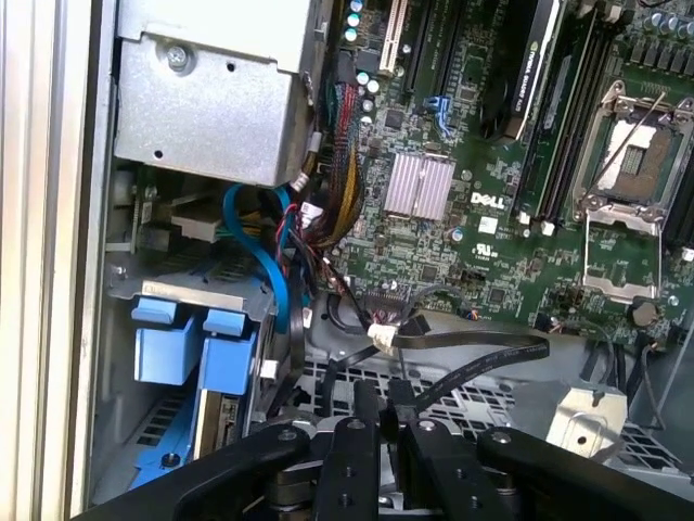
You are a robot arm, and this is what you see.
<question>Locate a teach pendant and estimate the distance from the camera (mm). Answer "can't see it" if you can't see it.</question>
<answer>can't see it</answer>
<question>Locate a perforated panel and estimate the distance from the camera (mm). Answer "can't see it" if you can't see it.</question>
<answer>(482, 397), 346 mm</answer>
